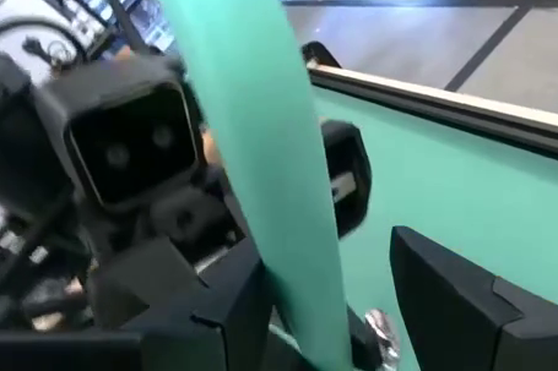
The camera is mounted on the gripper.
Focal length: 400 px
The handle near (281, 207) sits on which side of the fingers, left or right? left
